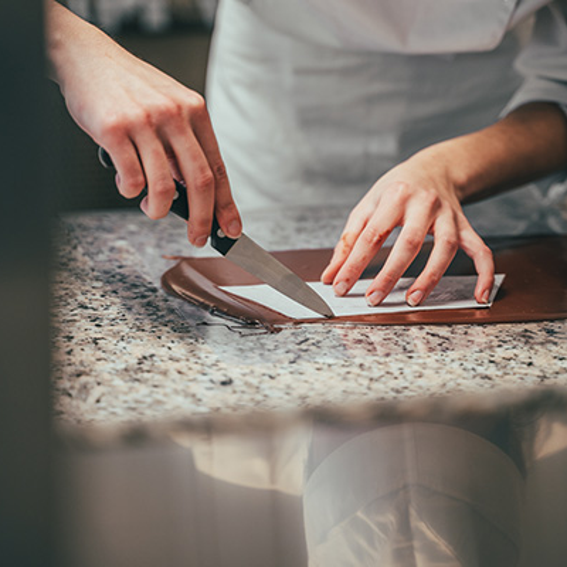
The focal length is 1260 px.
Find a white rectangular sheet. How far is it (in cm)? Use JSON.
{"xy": [357, 296], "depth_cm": 99.0}
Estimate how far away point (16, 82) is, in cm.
52.3
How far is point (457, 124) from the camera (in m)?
1.413
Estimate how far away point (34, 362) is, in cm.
53.6
